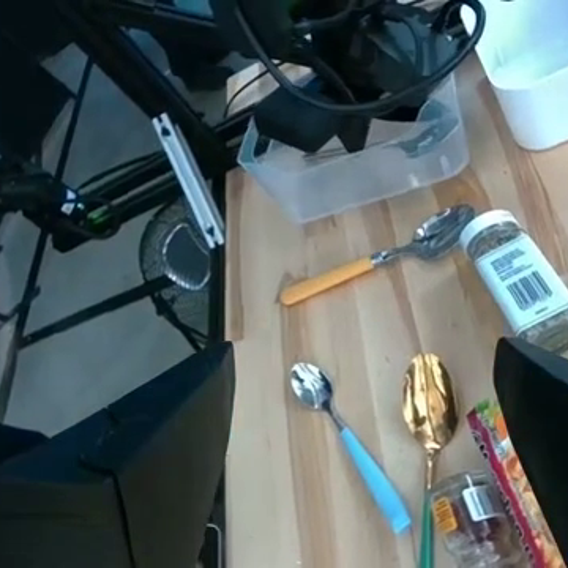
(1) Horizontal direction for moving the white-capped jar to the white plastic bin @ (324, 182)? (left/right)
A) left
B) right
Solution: A
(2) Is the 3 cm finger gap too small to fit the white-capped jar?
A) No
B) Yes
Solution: B
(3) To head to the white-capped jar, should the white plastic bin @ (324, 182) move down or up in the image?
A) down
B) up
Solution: A
